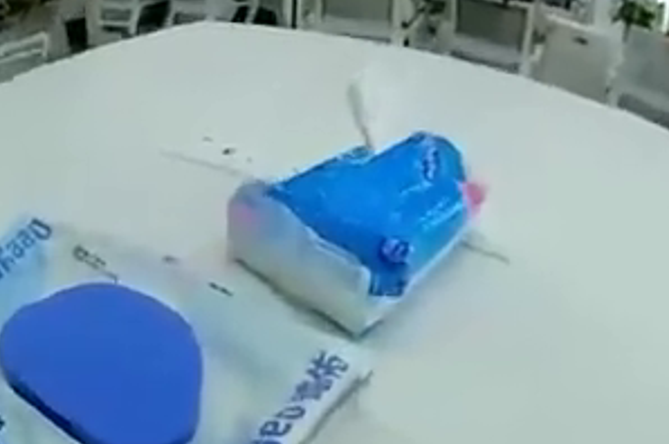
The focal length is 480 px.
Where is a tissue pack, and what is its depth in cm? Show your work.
Position in the image: (346, 234)
Edge pixels: (331, 158), (383, 316)
Apparent size = sqrt((383 - 331)^2 + (316 - 158)^2) = 166 px
True size: about 8.3 cm
Depth = focal length * true size / apparent size = 480 * 8.3 / 166 = 24.0 cm
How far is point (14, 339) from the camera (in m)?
0.210
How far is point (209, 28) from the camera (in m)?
0.917
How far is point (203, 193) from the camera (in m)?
0.341
